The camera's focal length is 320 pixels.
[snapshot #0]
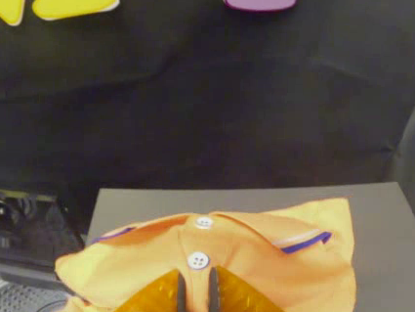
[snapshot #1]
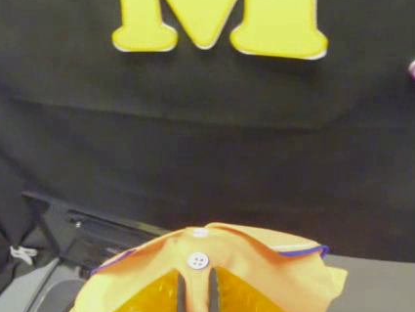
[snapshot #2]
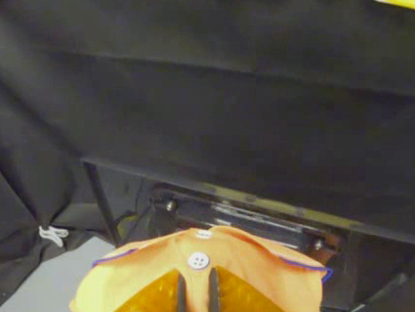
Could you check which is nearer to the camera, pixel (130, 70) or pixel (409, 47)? pixel (409, 47)
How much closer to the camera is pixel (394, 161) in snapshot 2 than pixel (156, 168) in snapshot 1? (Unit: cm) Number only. 18.6
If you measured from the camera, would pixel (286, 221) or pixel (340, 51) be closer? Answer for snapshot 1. pixel (340, 51)
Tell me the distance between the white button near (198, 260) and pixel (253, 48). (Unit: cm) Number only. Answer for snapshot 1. 43.4
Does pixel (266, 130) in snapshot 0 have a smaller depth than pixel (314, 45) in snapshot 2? no
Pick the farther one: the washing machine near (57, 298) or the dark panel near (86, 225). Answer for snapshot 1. washing machine
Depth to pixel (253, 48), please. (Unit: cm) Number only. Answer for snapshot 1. 47.9
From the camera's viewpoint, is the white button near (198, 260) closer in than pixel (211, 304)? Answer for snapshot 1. no
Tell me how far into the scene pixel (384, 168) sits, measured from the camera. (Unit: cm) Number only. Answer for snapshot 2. 58.5
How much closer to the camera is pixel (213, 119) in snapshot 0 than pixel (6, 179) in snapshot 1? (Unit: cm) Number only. 27.6
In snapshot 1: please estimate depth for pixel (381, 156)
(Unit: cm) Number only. 58.9
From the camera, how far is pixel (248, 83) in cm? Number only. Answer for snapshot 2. 52.8
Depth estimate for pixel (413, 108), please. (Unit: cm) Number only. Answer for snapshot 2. 46.0
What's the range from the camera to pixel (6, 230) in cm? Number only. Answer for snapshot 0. 38.7
